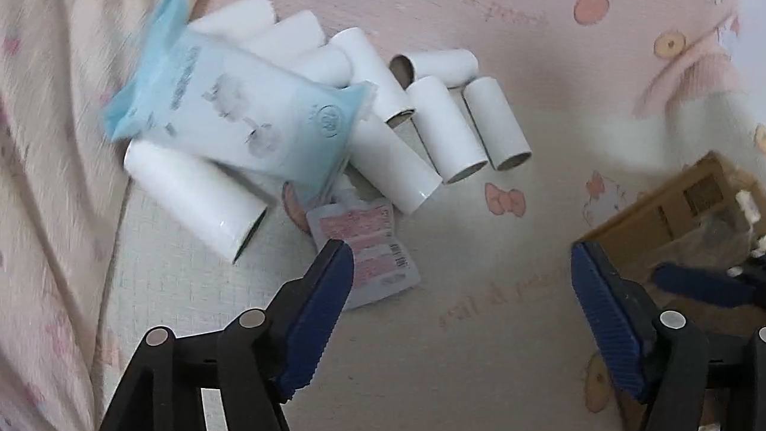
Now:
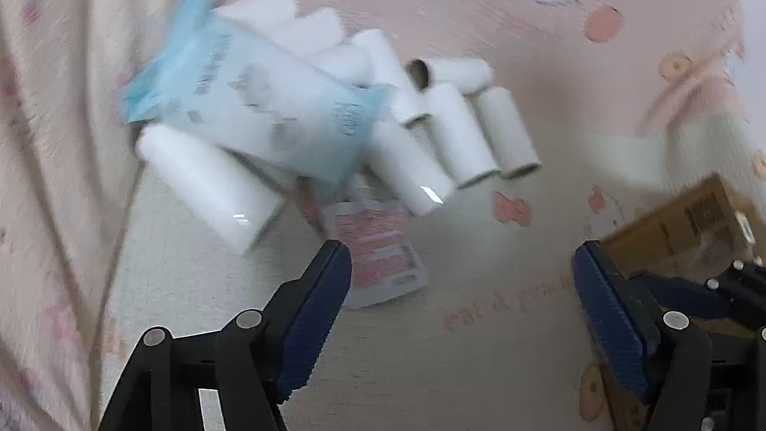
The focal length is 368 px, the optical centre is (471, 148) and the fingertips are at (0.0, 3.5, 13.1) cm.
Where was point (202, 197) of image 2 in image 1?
[187, 208]
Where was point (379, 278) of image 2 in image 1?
[367, 278]
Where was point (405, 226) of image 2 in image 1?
[394, 224]
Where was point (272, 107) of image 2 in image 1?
[247, 116]
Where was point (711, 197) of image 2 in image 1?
[709, 178]
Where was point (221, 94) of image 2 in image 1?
[194, 107]
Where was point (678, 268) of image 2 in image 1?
[679, 253]
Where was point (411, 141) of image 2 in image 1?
[395, 139]
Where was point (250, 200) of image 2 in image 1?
[235, 209]
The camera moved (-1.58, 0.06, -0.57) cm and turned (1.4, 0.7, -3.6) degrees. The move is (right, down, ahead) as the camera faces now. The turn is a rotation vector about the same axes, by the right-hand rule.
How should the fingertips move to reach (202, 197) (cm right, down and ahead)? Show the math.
In image 1: (187, 208)
Lens distortion: too large to triangulate
Depth: about 16.6 cm
Right of the camera: about -15.3 cm
Down from the camera: about 2.8 cm
From the fingertips = (right, down, depth) - fingertips = (-15.3, 2.8, 16.6) - (0.0, 3.5, 13.1) = (-15.3, -0.7, 3.5) cm
Between the fingers? no
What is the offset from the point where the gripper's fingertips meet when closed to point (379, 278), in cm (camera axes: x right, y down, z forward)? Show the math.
In image 1: (367, 278)
Lens distortion: small
With the camera's turn undone = (367, 278) rotated by (-1.4, -0.7, 3.6) degrees = (353, 282)
Parallax in x = 353 - 379 = -26 px
Pixels from centre = 353 - 471 = -118 px
Depth = (focal length * move right - pixels from centre * move ahead) / parallax = (368 * (-1.58) - (-118) * (-0.57)) / (-26) = (-581.44 - 67.26) / (-26) = -648.7 / (-26) = 25.0 cm
Right of the camera: about -6.7 cm
Down from the camera: about 9.5 cm
From the fingertips = (right, down, depth) - fingertips = (-6.7, 9.5, 25.0) - (0.0, 3.5, 13.1) = (-6.7, 6.0, 11.9) cm
Between the fingers? no
